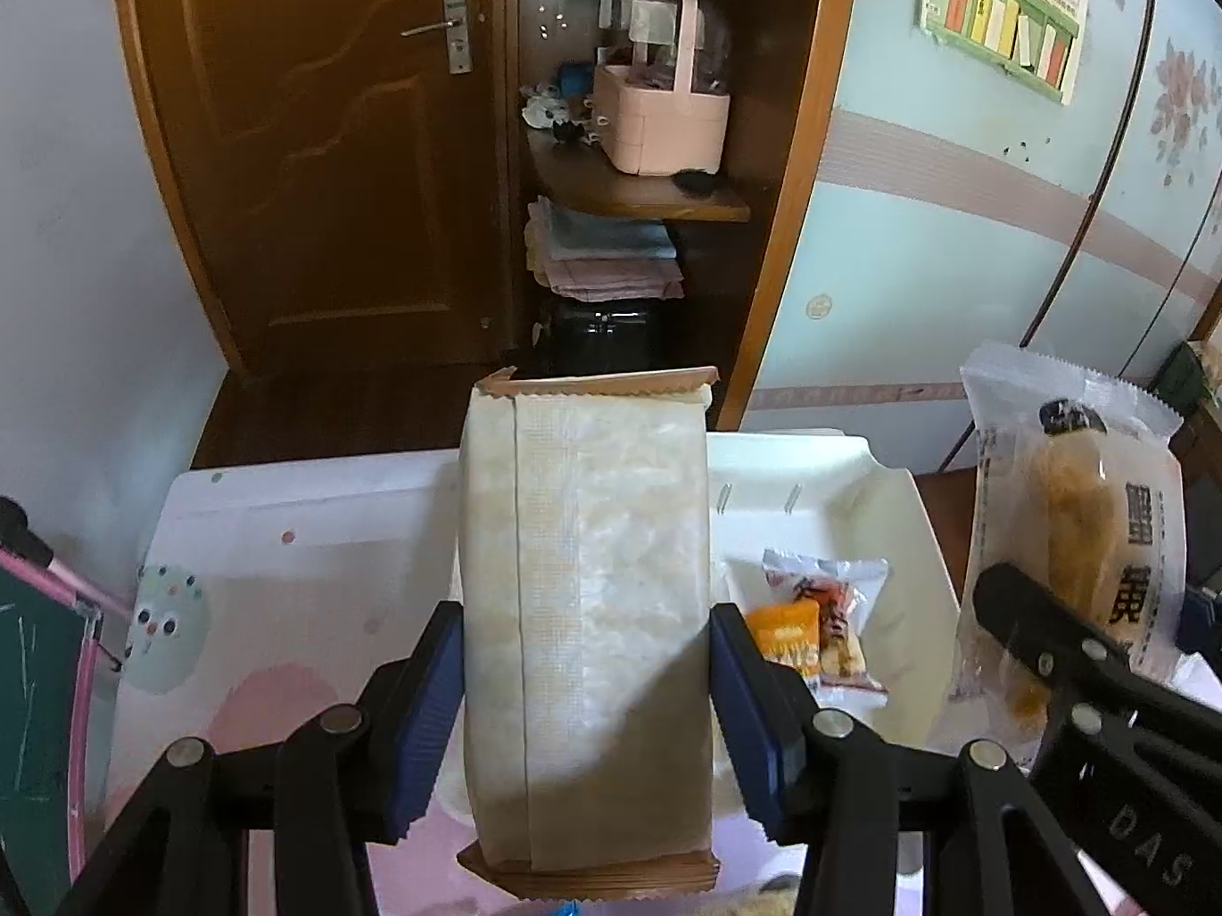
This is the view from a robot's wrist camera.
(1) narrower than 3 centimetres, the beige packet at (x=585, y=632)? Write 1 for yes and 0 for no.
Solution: 0
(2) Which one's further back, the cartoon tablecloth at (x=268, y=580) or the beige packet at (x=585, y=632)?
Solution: The cartoon tablecloth is further away.
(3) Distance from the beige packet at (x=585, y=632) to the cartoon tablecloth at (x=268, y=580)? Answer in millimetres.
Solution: approx 374 millimetres
